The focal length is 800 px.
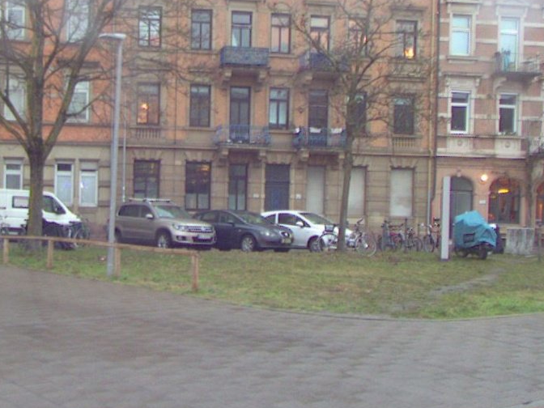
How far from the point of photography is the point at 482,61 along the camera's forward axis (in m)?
42.5

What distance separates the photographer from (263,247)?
2583 cm

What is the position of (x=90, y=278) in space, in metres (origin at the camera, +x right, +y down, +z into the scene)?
(-3.39, 1.34, 14.66)

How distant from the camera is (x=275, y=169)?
1693 inches

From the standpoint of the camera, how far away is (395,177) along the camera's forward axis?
41504mm

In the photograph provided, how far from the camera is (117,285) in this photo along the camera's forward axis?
13727mm

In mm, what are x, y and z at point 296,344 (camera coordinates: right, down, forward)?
(238, 1457, 8813)

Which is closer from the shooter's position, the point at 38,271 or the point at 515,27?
the point at 38,271

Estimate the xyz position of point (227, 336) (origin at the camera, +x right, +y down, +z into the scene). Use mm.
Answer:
(-522, 1434, 9064)

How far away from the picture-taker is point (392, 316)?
1131cm

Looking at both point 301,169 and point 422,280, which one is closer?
point 422,280

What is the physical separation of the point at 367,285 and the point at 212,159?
23189mm

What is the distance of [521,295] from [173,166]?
24664 millimetres

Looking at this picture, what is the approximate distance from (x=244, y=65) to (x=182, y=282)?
24.4m

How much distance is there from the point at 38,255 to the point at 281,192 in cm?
2000

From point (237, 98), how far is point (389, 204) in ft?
29.8

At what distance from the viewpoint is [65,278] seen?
48.0ft

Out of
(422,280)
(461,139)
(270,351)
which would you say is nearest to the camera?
(270,351)

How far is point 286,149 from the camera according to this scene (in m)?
39.6

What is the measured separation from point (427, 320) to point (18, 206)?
24.0 m

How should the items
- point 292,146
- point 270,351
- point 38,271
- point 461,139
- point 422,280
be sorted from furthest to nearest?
point 461,139 → point 292,146 → point 422,280 → point 38,271 → point 270,351

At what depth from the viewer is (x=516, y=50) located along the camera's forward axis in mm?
42217

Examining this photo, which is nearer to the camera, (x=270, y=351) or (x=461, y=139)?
(x=270, y=351)
